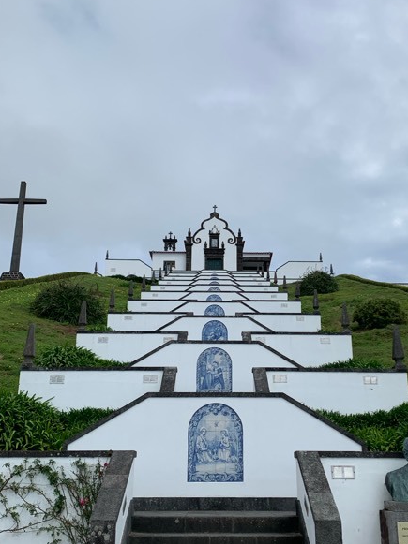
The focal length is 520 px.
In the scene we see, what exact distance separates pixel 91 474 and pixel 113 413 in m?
2.04

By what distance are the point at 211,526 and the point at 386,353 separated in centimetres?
1296

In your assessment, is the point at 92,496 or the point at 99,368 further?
the point at 99,368

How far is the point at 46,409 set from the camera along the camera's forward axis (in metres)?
10.9

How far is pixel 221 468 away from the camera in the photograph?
816 cm

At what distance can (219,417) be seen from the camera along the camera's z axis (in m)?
8.42

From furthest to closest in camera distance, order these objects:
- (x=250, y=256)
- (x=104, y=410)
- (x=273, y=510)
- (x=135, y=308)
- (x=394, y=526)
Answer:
(x=250, y=256), (x=135, y=308), (x=104, y=410), (x=273, y=510), (x=394, y=526)

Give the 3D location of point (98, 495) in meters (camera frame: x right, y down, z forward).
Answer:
(-1.29, 2.76, 6.24)

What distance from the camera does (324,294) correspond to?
1410 inches

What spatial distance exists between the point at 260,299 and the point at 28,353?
13.7 meters

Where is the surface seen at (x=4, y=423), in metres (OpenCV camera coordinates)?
(-3.75, 2.87, 9.71)

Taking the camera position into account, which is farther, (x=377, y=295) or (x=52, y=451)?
(x=377, y=295)

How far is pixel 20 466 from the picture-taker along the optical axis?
22.1ft

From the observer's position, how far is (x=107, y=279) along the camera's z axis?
42.2 meters

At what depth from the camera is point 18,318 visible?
74.0 feet

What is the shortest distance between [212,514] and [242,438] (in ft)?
4.69

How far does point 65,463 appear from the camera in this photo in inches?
268

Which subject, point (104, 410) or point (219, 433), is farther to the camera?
point (104, 410)

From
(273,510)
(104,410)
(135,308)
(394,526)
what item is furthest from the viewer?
(135,308)

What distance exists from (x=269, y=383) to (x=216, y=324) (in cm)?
495

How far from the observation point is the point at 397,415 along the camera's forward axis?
11352mm

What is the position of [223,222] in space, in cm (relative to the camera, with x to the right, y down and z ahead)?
(205, -501, 5334)

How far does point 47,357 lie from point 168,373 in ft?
13.7
